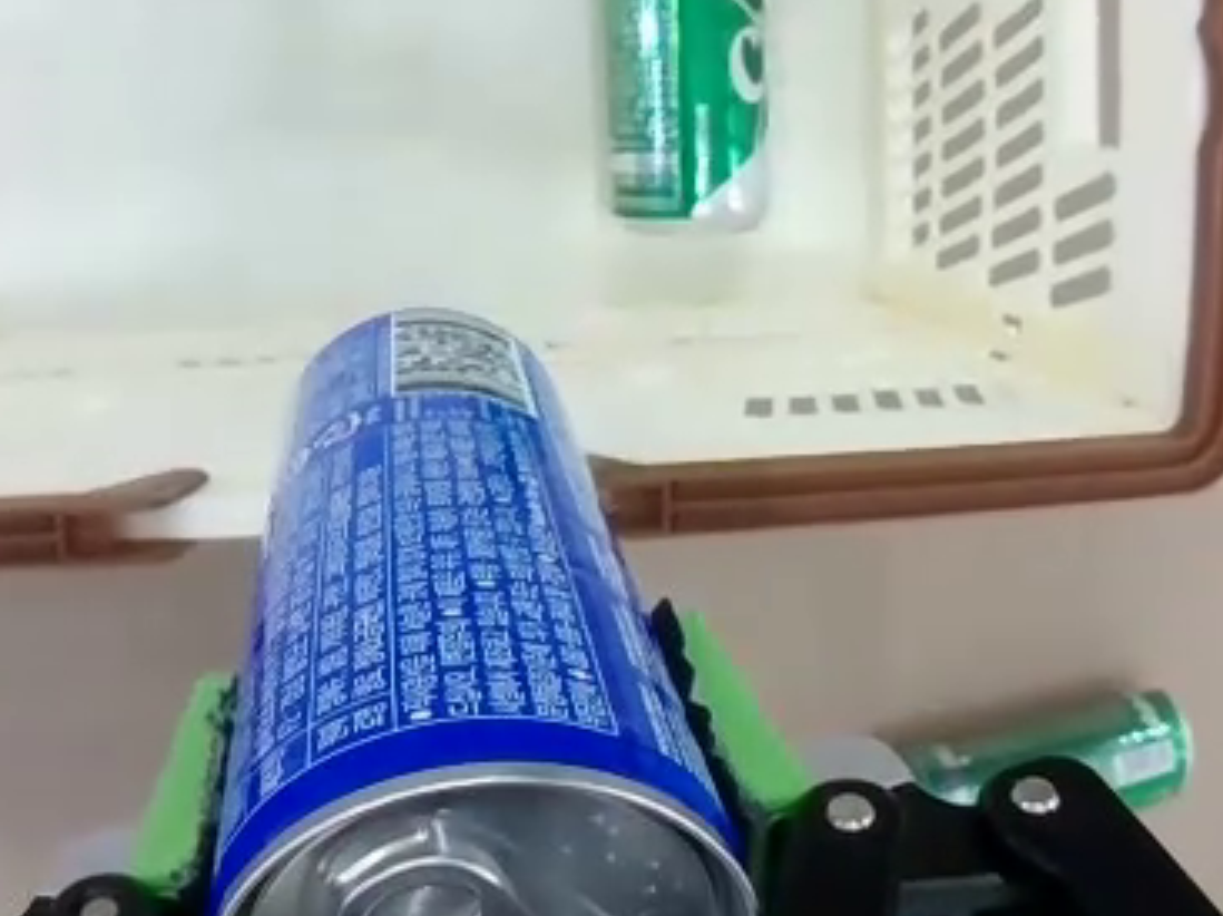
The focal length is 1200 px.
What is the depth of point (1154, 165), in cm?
24.6
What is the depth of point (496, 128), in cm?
39.8
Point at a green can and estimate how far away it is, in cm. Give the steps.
Location: (683, 21)
Edge pixels: (603, 23), (764, 17)
Size in the image = √((764 - 603)² + (23 - 17)²) = 161 px
Physical size ≈ 5.0 cm
Distance from the camera = focal length · physical size / size in the image = 1200 · 5.0 / 161 = 37.3 cm
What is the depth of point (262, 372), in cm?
33.8
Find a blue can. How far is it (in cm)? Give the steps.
Location: (442, 583)
Edge pixels: (228, 747), (676, 693)
Size in the image = √((676 - 228)² + (747 - 693)²) = 451 px
Physical size ≈ 4.4 cm
Distance from the camera = focal length · physical size / size in the image = 1200 · 4.4 / 451 = 11.7 cm
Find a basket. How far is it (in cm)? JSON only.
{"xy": [1211, 45], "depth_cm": 21.9}
